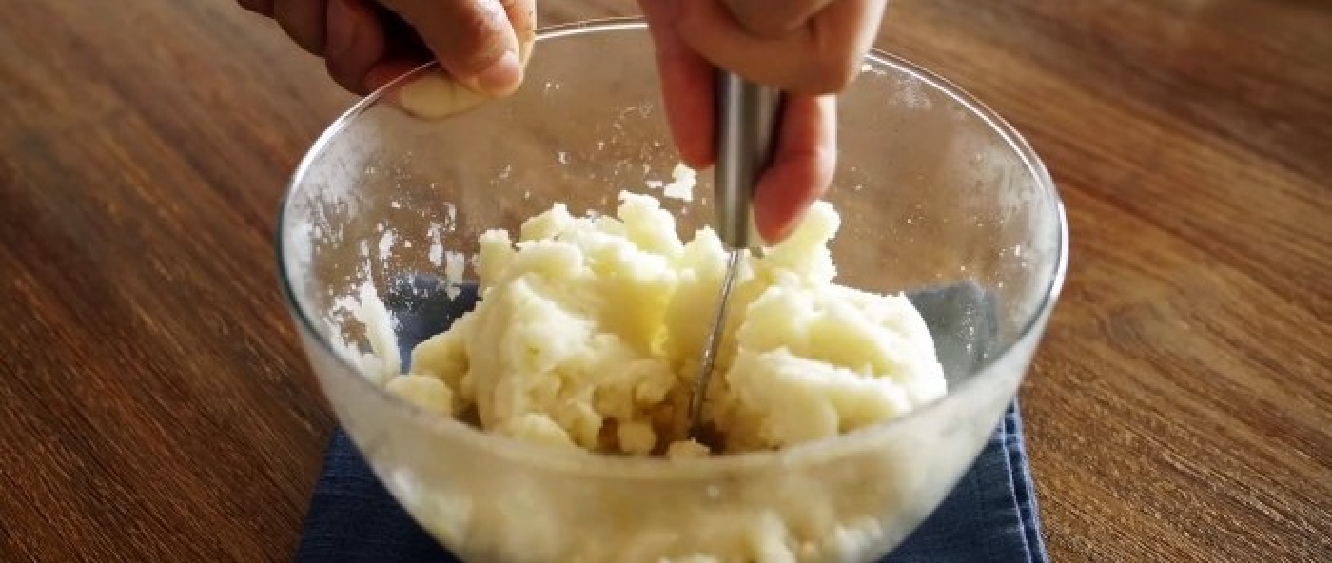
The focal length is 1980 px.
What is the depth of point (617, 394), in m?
0.687
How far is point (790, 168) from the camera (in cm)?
64.4
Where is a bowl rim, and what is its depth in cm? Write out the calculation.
Location: (663, 463)
Edge pixels: (303, 326), (1062, 280)
Apparent size = sqrt((1062 - 303)^2 + (326 - 280)^2) = 760 px
Physical size: about 22.5 cm
Depth = focal length * physical size / apparent size = 1980 * 22.5 / 760 = 58.6 cm
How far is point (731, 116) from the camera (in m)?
0.636
